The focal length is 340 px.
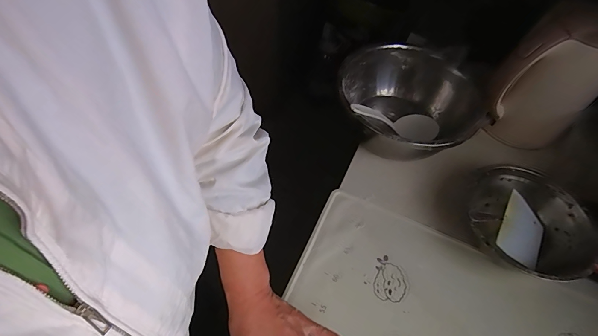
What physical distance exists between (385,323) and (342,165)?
45.00 inches

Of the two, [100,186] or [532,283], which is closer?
[100,186]

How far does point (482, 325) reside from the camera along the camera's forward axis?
0.456 metres

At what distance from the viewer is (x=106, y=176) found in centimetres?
19.3

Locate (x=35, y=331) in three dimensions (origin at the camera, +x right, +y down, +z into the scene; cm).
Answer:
(-14.1, 8.8, 18.3)

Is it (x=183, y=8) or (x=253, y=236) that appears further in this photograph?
(x=253, y=236)

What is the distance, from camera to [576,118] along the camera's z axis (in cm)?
56.1

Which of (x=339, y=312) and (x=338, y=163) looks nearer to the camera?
(x=339, y=312)

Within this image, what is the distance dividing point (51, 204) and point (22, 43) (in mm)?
74

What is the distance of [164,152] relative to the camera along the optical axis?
229 mm

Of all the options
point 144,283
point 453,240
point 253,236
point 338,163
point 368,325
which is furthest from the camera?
point 338,163

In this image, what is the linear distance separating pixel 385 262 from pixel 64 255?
0.415 meters

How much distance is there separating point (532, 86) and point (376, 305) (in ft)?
1.371

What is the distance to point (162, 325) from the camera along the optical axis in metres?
0.250

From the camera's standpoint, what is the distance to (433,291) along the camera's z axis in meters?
0.479

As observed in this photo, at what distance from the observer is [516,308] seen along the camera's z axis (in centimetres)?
46.6

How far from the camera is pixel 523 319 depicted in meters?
0.459

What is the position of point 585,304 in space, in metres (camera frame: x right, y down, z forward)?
(0.393, 0.188, 0.470)

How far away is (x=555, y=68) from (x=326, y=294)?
465 millimetres

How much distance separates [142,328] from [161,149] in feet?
0.409

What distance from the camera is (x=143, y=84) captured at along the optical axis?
0.644 feet

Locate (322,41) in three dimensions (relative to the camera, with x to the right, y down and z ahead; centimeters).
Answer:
(9.6, -52.4, 141.4)

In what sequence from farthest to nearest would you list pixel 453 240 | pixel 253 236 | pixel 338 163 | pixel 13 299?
1. pixel 338 163
2. pixel 453 240
3. pixel 253 236
4. pixel 13 299
